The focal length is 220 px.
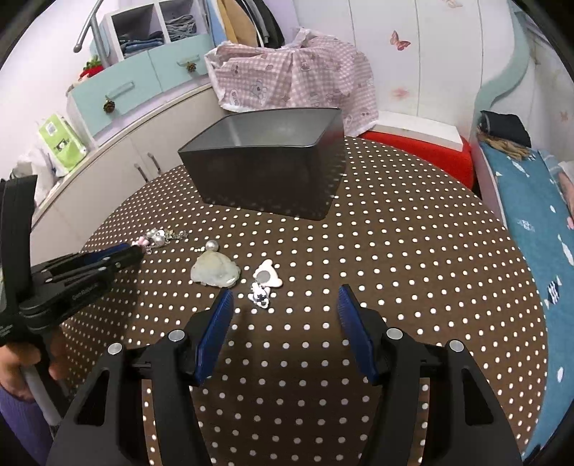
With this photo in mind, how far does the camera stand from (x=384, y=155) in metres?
0.236

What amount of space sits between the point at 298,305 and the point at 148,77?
1067mm

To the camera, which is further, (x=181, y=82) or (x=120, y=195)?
(x=181, y=82)

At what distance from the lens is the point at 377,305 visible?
0.129m

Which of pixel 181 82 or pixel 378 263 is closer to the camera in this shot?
pixel 378 263

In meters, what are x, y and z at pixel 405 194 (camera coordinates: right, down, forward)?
(0.117, -0.043, 0.187)

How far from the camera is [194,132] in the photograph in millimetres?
860

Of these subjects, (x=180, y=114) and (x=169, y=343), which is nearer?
(x=169, y=343)

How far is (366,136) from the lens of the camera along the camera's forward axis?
1069mm

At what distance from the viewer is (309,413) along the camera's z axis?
9.4 centimetres

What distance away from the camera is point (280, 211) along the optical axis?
19.8cm

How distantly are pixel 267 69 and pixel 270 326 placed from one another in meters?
0.860

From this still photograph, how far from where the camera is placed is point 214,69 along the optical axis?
77.2 centimetres

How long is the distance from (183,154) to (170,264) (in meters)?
0.106

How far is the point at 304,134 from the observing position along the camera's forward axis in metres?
0.151

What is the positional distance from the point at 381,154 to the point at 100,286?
31.3 cm

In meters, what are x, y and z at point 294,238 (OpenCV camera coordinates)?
(0.010, -0.001, 0.181)
